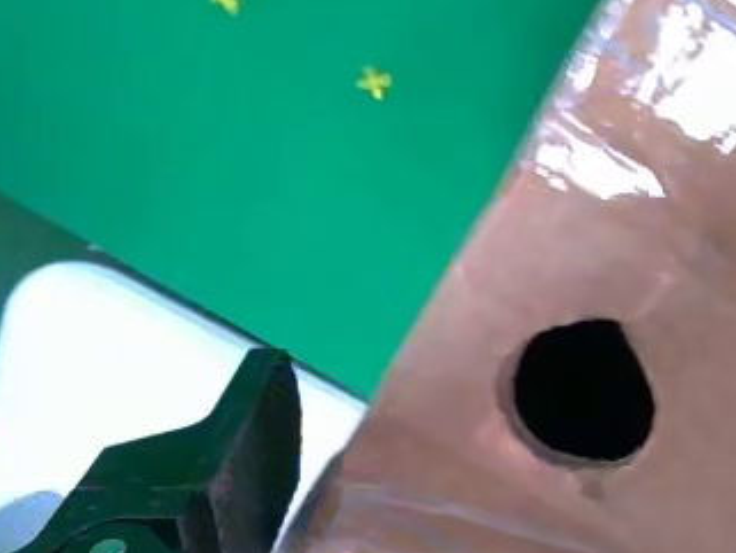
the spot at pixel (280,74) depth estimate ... 14.8 inches
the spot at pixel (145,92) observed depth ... 15.8 inches
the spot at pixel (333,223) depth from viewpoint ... 15.6 inches
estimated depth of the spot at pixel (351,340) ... 16.3 inches
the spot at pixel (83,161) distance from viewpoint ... 16.7 inches
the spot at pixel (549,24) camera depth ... 13.1 inches
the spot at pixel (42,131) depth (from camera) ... 16.7 inches
